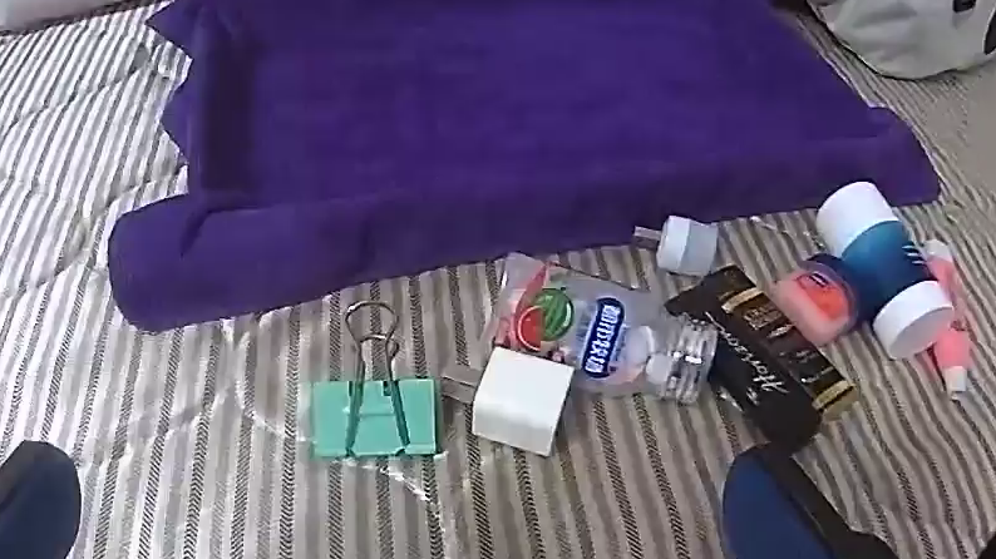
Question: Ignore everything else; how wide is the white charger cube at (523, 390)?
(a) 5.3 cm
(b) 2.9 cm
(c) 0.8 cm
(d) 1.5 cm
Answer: (b)

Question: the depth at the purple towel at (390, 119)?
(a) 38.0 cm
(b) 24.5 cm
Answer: (a)

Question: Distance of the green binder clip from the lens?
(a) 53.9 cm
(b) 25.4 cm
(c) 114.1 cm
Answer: (b)

